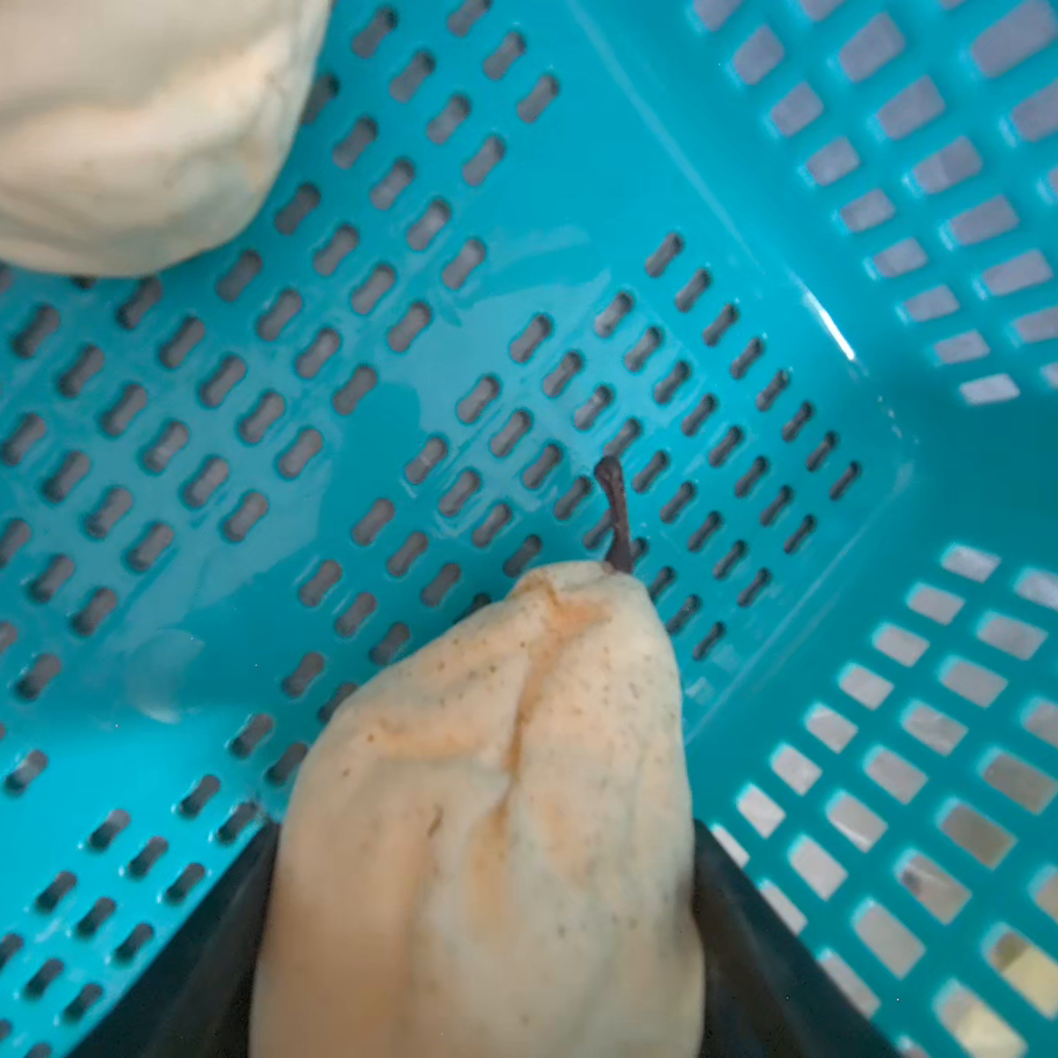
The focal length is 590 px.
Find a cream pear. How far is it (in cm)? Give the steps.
Position in the image: (480, 761)
Endpoints: (308, 757), (684, 757)
Apparent size = 684 - 308 = 376 px
True size: about 5.3 cm
Depth = focal length * true size / apparent size = 590 * 5.3 / 376 = 8.3 cm
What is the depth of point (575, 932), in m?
0.067
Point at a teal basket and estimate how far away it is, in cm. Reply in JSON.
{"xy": [1029, 274], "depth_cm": 9.7}
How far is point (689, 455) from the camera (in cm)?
12.3
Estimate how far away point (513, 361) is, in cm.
11.4
